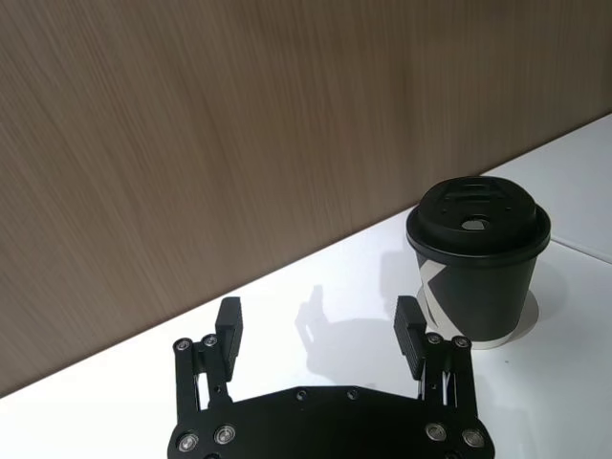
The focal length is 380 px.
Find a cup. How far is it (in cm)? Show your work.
Pixel: (477, 277)
Opposite edges: (406, 237), (532, 276)
Size in pixels = √((532 - 406)² + (276 - 237)²) = 132 px
True size ≈ 8.4 cm
Depth = focal length · true size / size in pixels = 380 · 8.4 / 132 = 24.2 cm
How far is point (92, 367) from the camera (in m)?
0.351
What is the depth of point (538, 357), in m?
0.263
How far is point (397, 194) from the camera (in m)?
0.472
